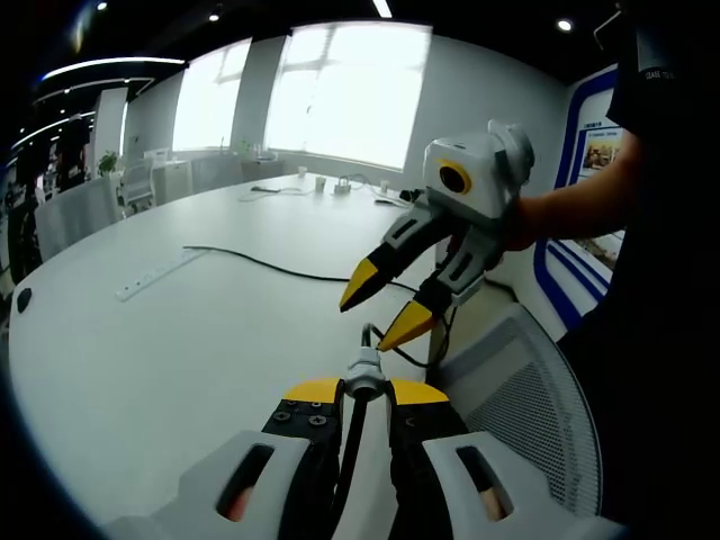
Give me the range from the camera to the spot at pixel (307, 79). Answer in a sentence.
The range from the camera to the spot at pixel (307, 79) is 208.7 cm.

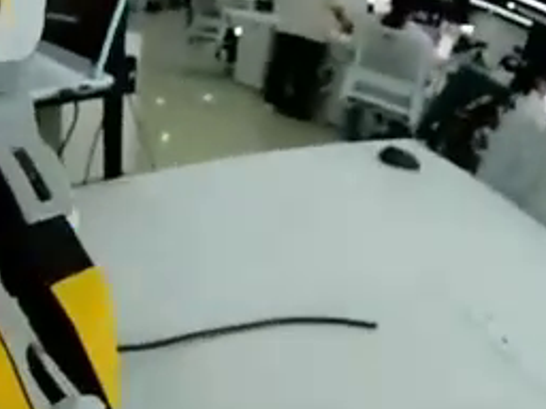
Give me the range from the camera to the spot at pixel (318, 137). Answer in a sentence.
The range from the camera to the spot at pixel (318, 137) is 358.6 cm.

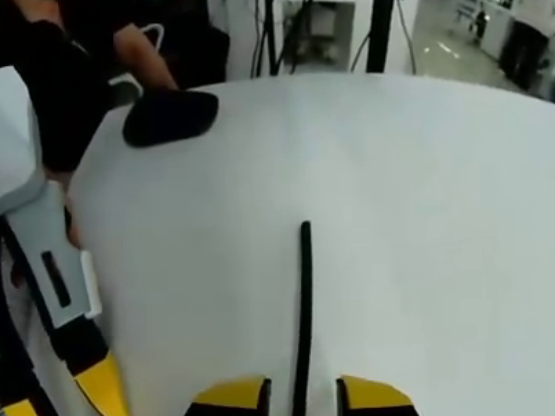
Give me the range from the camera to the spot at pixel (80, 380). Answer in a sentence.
The range from the camera to the spot at pixel (80, 380) is 9.5 cm.

